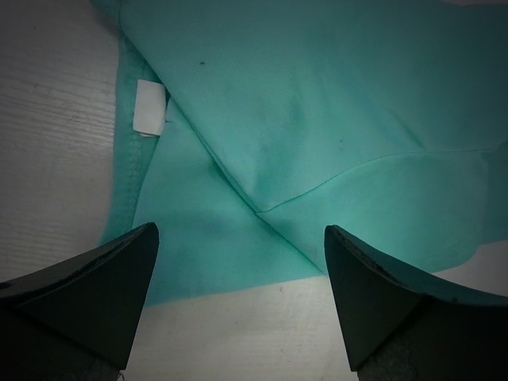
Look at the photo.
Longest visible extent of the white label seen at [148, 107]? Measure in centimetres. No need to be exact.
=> About 3cm
